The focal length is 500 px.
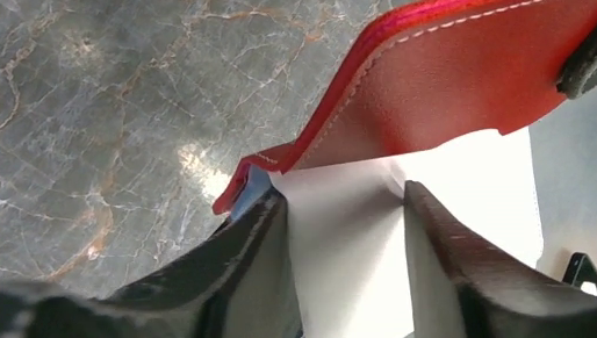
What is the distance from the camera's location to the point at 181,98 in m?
0.279

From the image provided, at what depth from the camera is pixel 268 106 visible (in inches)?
12.18

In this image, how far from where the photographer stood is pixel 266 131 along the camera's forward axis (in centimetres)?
31.1

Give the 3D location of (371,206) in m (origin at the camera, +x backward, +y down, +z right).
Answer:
(-0.139, 0.010, 0.020)

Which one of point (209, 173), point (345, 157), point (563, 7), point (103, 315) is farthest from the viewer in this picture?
point (209, 173)

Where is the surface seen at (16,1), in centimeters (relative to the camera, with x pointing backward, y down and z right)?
(-23.3, -7.5, -12.5)

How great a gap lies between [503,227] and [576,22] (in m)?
0.083

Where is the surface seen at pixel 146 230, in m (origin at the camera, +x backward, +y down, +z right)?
(-0.277, 0.032, -0.078)

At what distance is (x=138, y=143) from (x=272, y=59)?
0.093m

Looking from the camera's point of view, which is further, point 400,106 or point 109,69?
point 109,69

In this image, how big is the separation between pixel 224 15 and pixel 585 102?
17.55 inches

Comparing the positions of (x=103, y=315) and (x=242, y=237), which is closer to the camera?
(x=103, y=315)

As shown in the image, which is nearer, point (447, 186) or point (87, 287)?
point (447, 186)

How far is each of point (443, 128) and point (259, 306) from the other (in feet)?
0.227

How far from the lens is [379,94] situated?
4.18 inches

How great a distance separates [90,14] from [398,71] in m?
0.199

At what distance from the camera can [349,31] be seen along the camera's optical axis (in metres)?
0.338

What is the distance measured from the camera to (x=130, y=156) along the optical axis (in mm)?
268

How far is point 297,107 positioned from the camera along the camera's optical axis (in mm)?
321

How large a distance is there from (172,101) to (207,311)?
0.226 m

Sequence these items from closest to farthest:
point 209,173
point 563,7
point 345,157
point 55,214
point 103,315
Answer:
1. point 103,315
2. point 563,7
3. point 345,157
4. point 55,214
5. point 209,173

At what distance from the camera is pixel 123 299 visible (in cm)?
7.2

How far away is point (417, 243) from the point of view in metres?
0.113
